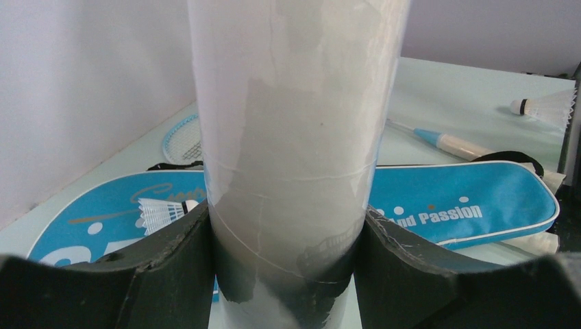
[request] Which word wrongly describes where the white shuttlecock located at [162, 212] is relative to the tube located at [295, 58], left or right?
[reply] Right
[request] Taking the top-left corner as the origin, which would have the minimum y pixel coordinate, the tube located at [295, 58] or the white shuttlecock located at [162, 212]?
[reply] The tube
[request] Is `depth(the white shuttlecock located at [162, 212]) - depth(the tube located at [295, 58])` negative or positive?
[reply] Positive
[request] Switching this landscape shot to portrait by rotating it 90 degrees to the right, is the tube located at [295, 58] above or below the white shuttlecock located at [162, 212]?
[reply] Below
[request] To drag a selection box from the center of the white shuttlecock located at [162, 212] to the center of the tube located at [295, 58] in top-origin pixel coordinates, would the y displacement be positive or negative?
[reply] Negative
